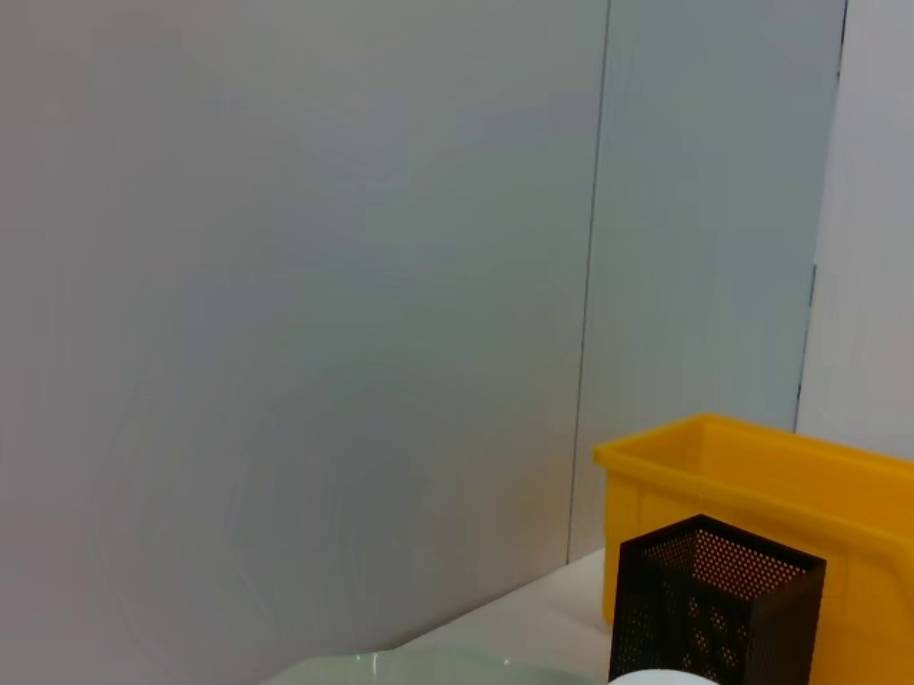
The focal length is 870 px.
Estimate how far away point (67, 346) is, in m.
0.368
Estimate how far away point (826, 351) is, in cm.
92.5
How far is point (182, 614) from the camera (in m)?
0.430
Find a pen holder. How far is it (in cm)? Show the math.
Position in the image: (714, 607)
Opposite edges: (616, 594), (818, 610)
Apparent span = sqrt((818 - 616)^2 + (610 - 594)^2) = 203 px
Physical span: about 9.6 cm
Distance from the camera = focal length * physical span / apparent span = 870 * 9.6 / 203 = 41.1 cm
